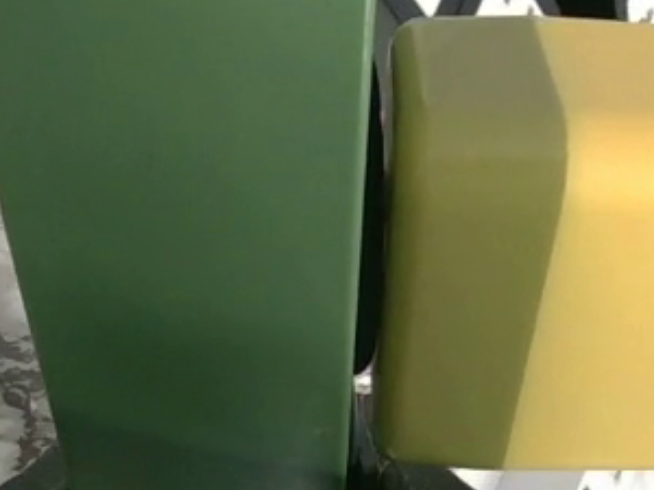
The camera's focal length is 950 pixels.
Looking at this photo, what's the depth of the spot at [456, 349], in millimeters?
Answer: From where the picture was taken, the spot at [456, 349] is about 82 mm away.
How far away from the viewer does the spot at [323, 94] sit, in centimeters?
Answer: The distance between the lens and the spot at [323, 94] is 6.4 cm.
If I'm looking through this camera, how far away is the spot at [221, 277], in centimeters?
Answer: In camera coordinates, the spot at [221, 277] has a depth of 7.4 cm.
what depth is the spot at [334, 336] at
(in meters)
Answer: The distance from the camera to the spot at [334, 336] is 0.078 m.
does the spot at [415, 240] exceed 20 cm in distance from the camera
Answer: no
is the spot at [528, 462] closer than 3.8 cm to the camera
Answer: no
